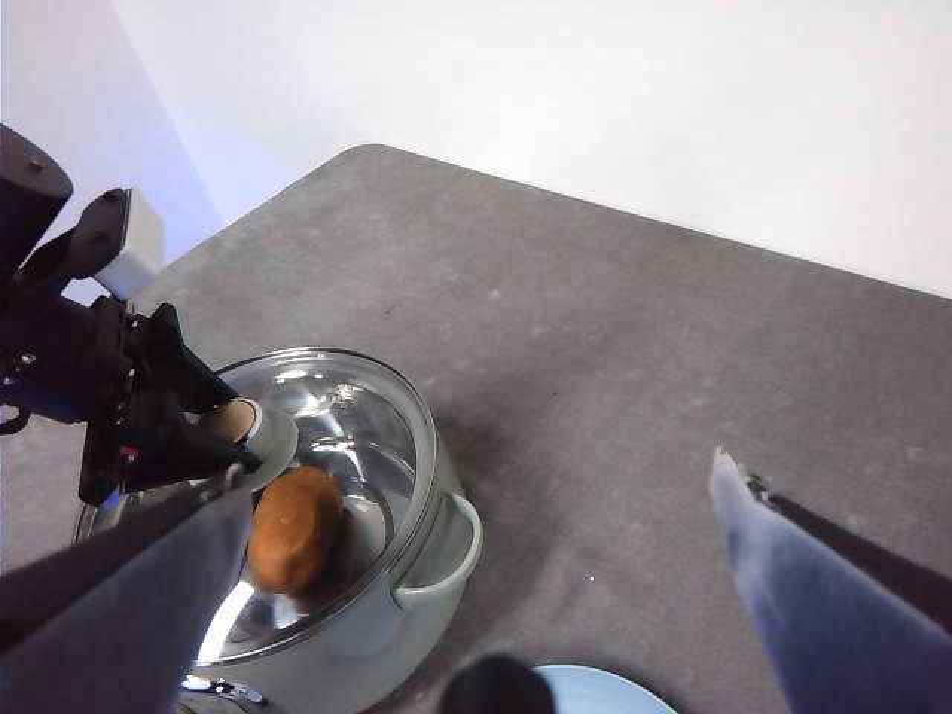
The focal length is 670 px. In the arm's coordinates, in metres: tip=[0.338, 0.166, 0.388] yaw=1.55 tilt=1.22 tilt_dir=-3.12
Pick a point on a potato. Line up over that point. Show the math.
Potato: pixel (296, 528)
Spot straight below the gripper: below the image
Offset right in the image: about -0.154 m
Offset up in the image: about 0.176 m
Image right, in the arm's axes = (cos(yaw), sin(yaw)) = (cos(1.55), sin(1.55)) = (0.021, 1.000)
Image up, in the arm's axes = (-sin(yaw), cos(yaw)) = (-1.000, 0.021)
Move = offset right * image right + offset up * image up = -0.154 * (0.021, 1.000) + 0.176 * (-1.000, 0.021) = (-0.179, -0.150) m
Goal = tip + move = (0.338, 0.166) + (-0.179, -0.150) = (0.159, 0.016) m
Length of the move = sqrt((-0.179)^2 + (-0.150)^2) = 0.234 m
Lined up before moving (within 0.02 m)? 0.234 >= 0.02, so no
